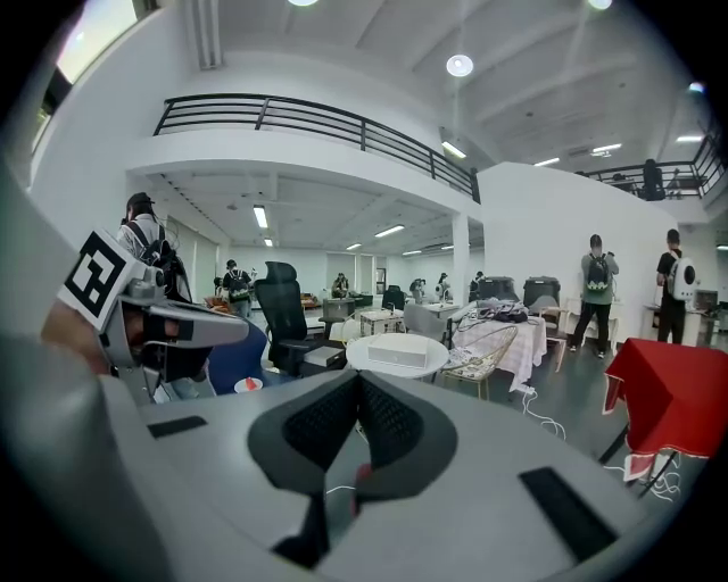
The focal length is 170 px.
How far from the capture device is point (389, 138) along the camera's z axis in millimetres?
2310

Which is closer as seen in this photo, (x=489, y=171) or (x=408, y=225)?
(x=489, y=171)

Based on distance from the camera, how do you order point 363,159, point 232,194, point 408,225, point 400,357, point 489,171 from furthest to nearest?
point 408,225 → point 489,171 → point 232,194 → point 363,159 → point 400,357

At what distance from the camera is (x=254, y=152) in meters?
1.399

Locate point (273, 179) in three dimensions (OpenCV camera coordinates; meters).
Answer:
(-1.261, -1.556, 2.049)

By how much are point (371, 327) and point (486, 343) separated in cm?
143.8

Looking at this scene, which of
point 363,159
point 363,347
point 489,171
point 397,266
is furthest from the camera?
point 397,266

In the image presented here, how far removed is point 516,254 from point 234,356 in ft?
14.514

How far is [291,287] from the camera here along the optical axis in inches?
56.54

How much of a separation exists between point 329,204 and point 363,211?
772 mm

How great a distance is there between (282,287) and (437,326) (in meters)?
1.398

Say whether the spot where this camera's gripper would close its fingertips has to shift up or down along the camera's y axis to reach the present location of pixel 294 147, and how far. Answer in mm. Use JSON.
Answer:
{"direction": "up", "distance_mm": 1681}

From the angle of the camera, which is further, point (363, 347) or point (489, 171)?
point (489, 171)

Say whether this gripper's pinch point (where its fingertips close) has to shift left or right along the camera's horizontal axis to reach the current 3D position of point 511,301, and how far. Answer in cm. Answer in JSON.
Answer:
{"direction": "right", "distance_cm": 135.8}

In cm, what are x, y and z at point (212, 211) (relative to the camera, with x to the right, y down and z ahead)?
(-343.7, -175.1, 300.6)

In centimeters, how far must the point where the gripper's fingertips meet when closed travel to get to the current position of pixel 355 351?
75.3

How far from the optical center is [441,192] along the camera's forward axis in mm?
2745

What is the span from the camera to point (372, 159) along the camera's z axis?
2.066 meters

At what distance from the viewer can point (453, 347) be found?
5.305ft

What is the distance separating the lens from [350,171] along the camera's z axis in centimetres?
194.3

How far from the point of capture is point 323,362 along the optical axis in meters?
1.011

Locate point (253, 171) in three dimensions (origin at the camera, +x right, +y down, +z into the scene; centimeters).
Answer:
(-156.1, -168.0, 193.6)

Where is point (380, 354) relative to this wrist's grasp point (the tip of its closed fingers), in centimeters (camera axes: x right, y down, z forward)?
(8.1, 21.6, 56.9)

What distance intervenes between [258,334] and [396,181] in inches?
100.60

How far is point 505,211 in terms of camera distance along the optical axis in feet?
9.451

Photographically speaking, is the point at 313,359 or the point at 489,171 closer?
the point at 313,359

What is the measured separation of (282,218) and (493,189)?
5.139 metres
